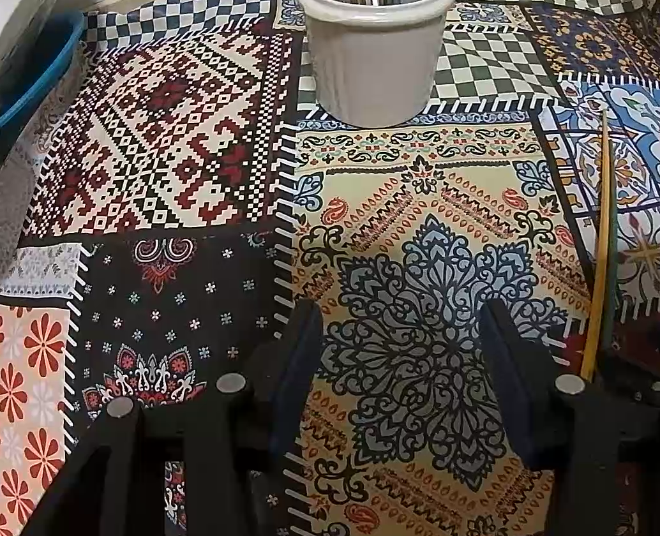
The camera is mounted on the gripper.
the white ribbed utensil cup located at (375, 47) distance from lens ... 18 cm
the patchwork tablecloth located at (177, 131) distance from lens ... 26 cm
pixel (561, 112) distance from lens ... 23 cm
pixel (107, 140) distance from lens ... 27 cm
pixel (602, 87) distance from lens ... 25 cm
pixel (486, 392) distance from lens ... 18 cm
